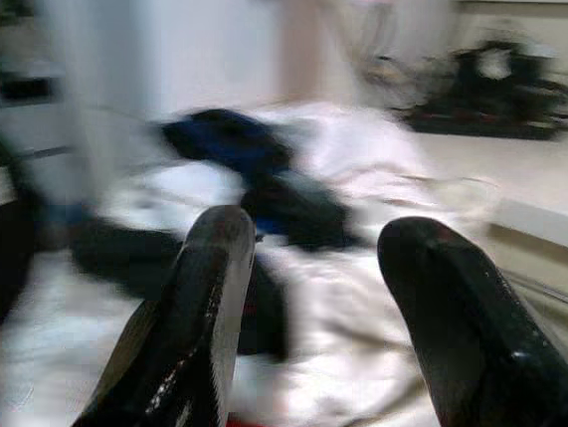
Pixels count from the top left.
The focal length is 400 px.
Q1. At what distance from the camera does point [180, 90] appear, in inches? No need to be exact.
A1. 16

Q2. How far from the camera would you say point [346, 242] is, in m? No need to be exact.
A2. 0.25

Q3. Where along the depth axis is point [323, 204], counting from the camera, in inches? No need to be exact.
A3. 10

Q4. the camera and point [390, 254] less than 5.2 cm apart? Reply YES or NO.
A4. NO.

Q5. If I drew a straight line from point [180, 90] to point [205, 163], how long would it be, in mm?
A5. 168

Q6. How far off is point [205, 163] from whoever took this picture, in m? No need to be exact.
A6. 0.27

